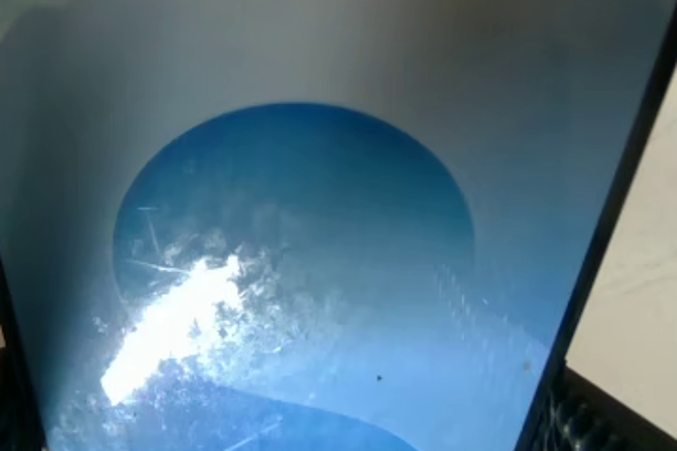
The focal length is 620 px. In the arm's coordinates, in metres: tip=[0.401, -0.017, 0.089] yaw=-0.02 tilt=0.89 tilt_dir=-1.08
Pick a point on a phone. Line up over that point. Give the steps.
Phone: pixel (302, 219)
Spot straight below the gripper: (281, 398)
Gap right in the image ≈ 0.012 m
Gap up in the image ≈ 0.028 m
Image right, in the arm's axes = (cos(yaw), sin(yaw)) = (cos(-0.02), sin(-0.02)) = (1.000, -0.020)
Image up, in the arm's axes = (-sin(yaw), cos(yaw)) = (0.020, 1.000)
Move = gap right × image right + gap up × image up = 0.012 × (1.000, -0.020) + 0.028 × (0.020, 1.000) = (0.013, 0.028) m
Goal = tip + move = (0.401, -0.017) + (0.013, 0.028) = (0.414, 0.011) m
Distance to move = √(0.013² + 0.028²) = 0.031 m
Lined up before the move (within 0.02 m)? 0.031 ≥ 0.02, so no
